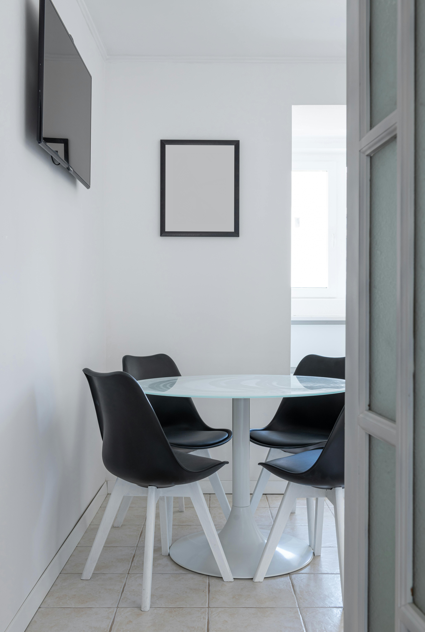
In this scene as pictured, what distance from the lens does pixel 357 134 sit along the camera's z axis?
0.88 metres

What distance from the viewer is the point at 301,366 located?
2855 millimetres

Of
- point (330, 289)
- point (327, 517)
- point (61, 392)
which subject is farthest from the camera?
point (330, 289)

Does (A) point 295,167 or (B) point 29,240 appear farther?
(A) point 295,167

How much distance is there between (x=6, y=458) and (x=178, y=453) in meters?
0.77

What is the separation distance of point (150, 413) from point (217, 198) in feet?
5.67

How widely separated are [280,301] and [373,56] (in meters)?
2.29

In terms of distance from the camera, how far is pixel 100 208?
2.96m

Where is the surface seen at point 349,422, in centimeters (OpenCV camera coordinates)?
(26, 20, 92)

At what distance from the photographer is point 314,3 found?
2.54 meters

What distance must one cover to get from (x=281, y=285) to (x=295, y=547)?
1.51m

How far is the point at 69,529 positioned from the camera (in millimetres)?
2223

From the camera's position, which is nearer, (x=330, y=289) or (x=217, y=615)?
(x=217, y=615)

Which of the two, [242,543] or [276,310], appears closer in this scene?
[242,543]

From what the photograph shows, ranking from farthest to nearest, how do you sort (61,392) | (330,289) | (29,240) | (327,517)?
(330,289) → (327,517) → (61,392) → (29,240)

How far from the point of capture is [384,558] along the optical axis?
0.77 meters

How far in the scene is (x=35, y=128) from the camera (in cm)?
176

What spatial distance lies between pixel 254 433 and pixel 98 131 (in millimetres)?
1982

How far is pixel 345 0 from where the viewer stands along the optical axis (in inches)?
82.1

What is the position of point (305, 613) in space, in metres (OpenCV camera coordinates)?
(0.34, 1.08, 1.78)

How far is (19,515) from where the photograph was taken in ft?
5.31

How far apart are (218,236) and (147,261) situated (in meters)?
0.47

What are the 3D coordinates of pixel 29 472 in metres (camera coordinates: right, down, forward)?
(-0.65, 0.55, 1.72)
